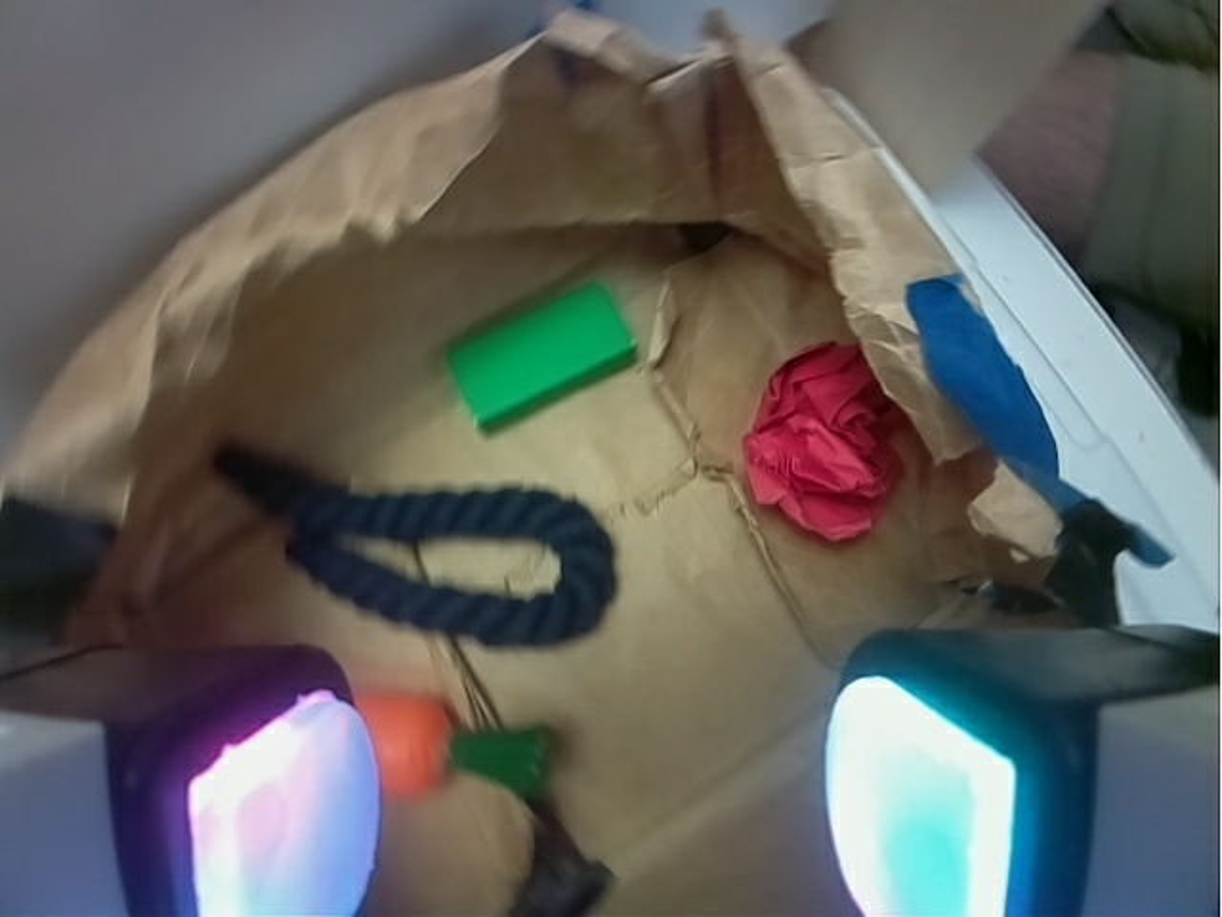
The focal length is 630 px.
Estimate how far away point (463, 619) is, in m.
0.21
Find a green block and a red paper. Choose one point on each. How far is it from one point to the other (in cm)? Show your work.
Green block: pixel (566, 344), depth ~ 21.9 cm
Red paper: pixel (821, 457), depth ~ 18.7 cm
Gap across the image ~ 8.7 cm
Depth gap = 21.9 - 18.7 = 3.2 cm
Distance = sqrt(gap across the image**2 + depth gap**2) = sqrt(8.7**2 + 3.2**2) = 9.3 cm
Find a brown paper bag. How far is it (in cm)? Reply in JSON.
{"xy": [569, 167], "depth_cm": 17.3}
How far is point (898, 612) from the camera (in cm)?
21.0
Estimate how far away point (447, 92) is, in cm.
13.2
